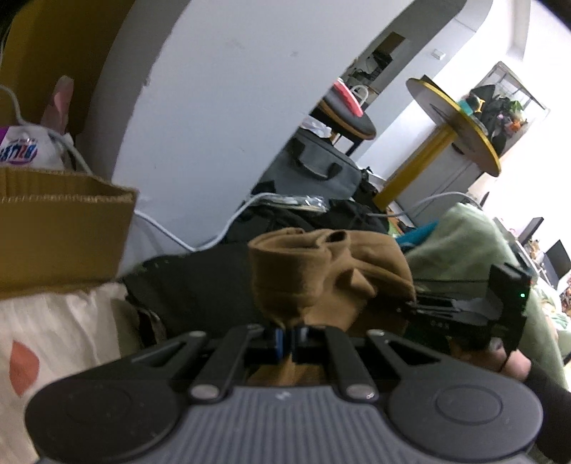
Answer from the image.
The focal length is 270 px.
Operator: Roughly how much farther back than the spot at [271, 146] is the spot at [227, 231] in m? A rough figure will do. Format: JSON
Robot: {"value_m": 0.12}
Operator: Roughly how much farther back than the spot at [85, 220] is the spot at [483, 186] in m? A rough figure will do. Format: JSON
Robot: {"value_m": 1.43}
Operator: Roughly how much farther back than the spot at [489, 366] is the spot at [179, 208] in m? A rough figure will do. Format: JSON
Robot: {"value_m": 0.13}
